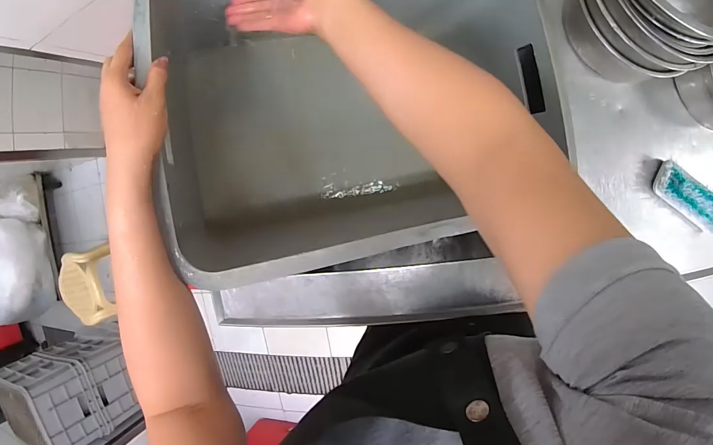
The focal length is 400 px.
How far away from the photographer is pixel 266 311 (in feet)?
2.294

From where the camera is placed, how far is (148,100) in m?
0.311

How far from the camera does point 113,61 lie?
1.014 feet

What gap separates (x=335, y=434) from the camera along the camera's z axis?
286 millimetres

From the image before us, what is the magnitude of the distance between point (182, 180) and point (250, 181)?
0.118 meters

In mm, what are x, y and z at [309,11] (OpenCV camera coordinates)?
(-49, -221, 380)

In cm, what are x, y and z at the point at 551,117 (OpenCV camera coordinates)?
(27.3, -14.4, 50.1)

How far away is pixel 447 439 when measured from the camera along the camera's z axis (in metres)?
0.238

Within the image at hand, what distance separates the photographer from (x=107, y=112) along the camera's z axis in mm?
299

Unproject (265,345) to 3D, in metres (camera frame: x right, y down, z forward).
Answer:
(-0.410, 0.566, 1.746)

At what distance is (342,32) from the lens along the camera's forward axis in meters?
0.364

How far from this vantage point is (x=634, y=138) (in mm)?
484

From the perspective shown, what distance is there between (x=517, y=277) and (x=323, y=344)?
1.543 meters

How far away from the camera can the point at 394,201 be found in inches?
27.04
